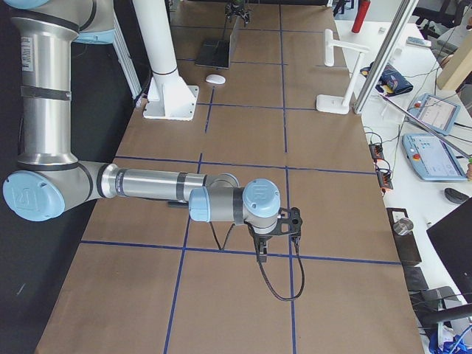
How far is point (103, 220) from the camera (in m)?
1.088
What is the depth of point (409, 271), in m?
1.050
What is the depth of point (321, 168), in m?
1.240
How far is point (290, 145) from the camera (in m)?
1.315
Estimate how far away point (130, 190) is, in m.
0.717
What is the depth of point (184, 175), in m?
0.718
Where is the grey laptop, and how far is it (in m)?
(215, 54), 1.747 m
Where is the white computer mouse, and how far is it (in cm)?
(214, 79), 157.7 cm
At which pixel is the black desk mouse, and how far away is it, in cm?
(456, 197), 124.6 cm
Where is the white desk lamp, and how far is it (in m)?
(327, 103), 1.456 m
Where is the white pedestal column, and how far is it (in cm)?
(169, 96), 137.8 cm
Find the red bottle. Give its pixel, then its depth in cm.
(361, 11), 201.2 cm
